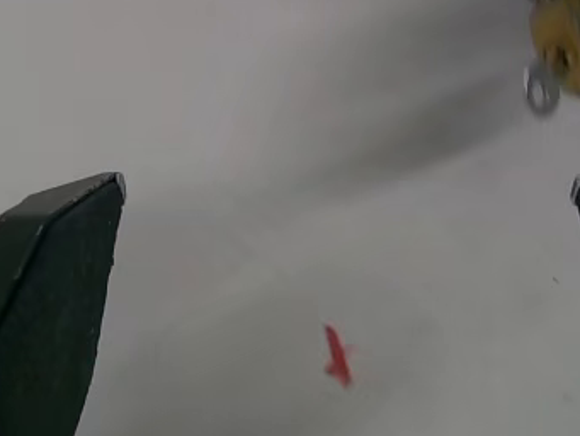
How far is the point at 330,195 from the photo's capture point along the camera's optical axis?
0.663 ft

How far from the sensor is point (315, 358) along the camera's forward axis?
0.572ft

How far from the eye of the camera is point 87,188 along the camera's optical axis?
0.303 feet

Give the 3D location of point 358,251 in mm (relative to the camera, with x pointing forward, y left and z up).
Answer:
(197, -20, -9)

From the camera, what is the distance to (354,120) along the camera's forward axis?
0.221m

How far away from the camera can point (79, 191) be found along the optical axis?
0.293 feet

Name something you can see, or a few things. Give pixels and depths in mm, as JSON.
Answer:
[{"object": "padlock", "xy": [575, 33], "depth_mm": 137}]

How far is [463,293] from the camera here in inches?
7.99

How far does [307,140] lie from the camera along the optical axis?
208mm

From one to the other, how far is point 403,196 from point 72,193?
14.0 cm

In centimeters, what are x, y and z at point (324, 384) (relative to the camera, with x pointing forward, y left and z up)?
(17.2, -0.8, -4.1)

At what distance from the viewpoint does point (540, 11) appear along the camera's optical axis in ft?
0.461
